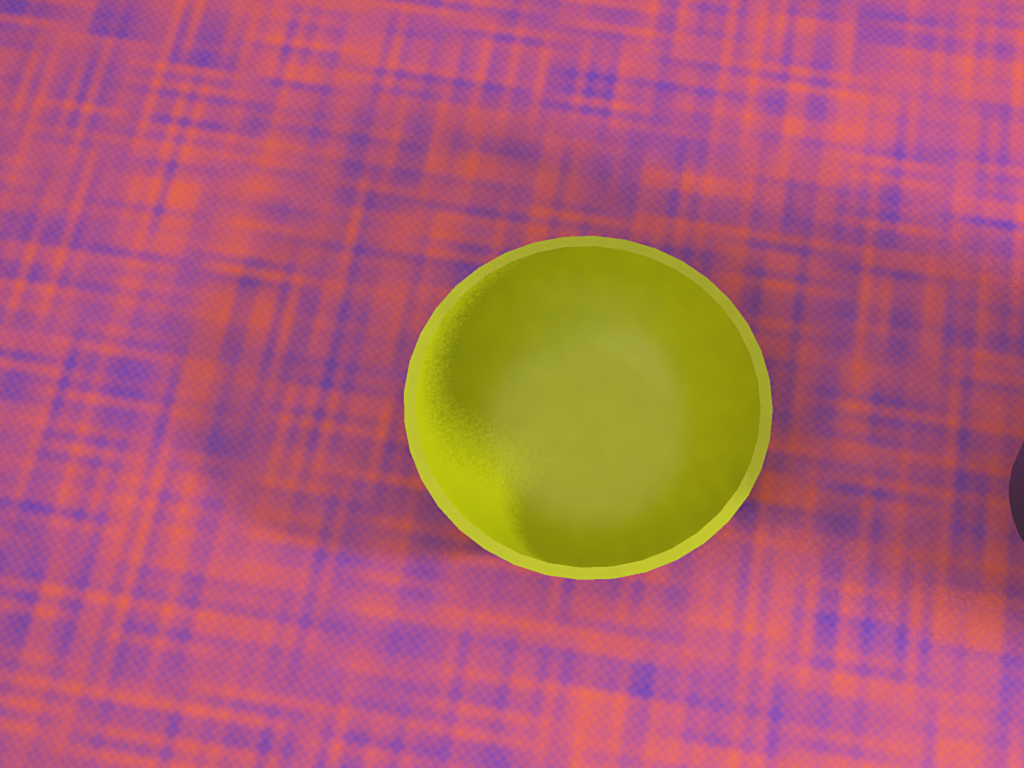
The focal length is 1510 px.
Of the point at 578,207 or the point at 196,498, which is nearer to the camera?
the point at 196,498

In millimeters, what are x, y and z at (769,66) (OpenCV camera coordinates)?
(77, -96, 453)

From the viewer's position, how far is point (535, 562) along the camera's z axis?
0.365 meters

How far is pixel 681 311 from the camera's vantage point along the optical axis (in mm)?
402

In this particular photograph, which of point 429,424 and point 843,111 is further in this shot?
point 843,111

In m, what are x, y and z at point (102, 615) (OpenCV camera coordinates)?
(-0.107, 0.060, 0.393)

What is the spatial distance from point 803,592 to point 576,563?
6.3 centimetres

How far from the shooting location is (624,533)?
39.2 centimetres

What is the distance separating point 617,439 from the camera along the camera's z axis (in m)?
0.405

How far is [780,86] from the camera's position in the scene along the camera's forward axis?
45.1 centimetres

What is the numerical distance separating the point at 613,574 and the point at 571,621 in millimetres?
33

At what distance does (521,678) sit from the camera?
38.6 cm

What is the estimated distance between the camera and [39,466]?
1.341 feet

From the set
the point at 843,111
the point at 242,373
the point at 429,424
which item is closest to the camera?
the point at 429,424

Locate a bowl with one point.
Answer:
(588,407)

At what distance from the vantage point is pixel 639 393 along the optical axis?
0.410 metres

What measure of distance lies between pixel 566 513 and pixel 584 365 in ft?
0.140
